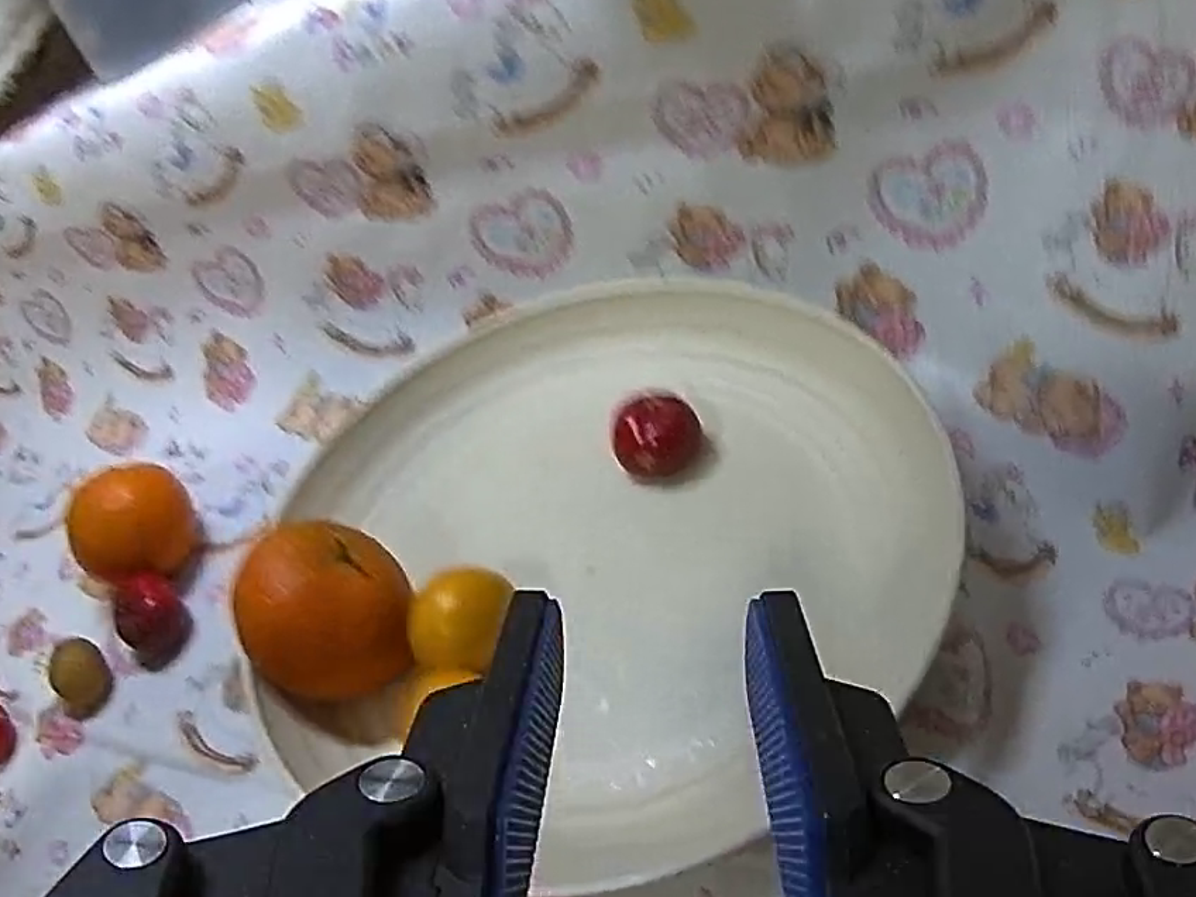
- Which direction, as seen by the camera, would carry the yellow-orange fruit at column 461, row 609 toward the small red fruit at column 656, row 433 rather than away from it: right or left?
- Right
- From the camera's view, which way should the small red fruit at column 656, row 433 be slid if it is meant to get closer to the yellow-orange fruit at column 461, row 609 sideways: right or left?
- Left
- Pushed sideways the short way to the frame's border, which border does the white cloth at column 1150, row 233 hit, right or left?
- Right
